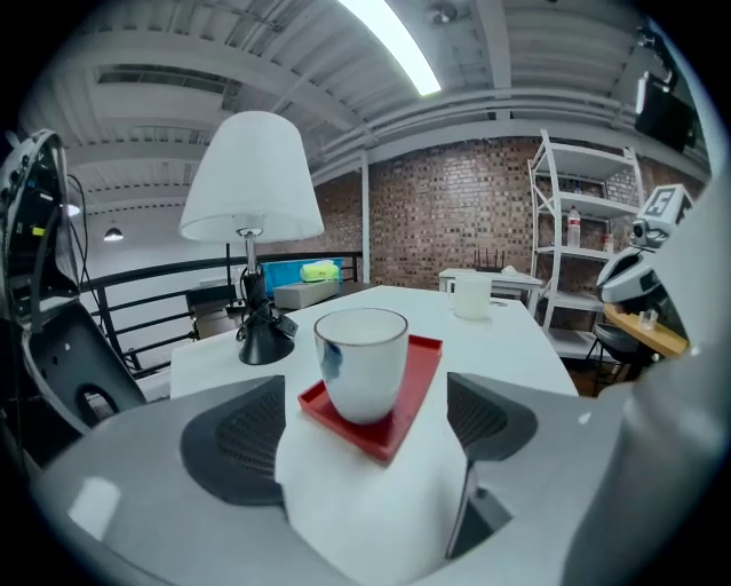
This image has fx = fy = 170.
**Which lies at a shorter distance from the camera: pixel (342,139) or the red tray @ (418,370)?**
the red tray @ (418,370)

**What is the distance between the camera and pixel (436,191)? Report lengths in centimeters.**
192.7 cm

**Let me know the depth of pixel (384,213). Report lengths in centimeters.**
239.9 cm

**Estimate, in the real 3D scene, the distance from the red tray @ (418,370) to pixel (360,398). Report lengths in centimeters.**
12.3 cm

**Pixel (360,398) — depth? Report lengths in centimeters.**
11.8 cm

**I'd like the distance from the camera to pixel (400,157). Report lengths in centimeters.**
206.9 cm

